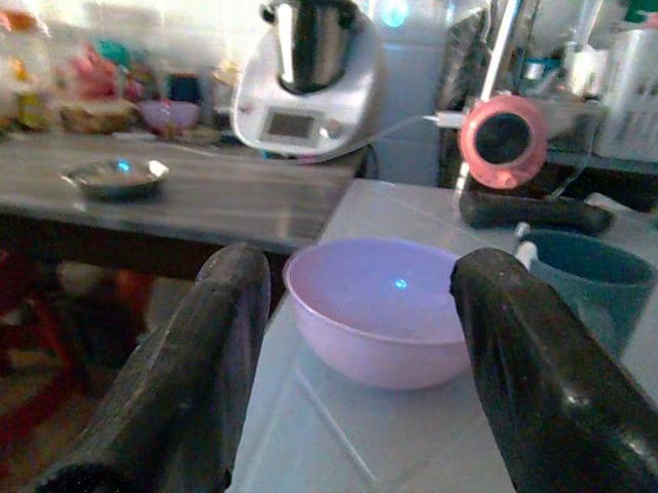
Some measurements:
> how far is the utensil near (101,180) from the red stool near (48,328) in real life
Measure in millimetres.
roughly 555 mm
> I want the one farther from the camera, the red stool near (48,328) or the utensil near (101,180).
the red stool
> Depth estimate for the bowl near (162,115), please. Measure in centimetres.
roughly 93.1 cm
